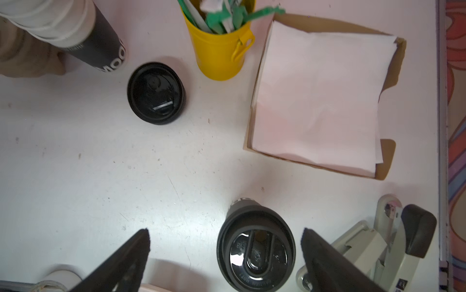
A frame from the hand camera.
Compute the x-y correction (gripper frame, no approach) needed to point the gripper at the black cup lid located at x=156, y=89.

Left: 12.2 cm, up: 4.2 cm.

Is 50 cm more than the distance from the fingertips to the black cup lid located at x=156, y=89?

Yes.

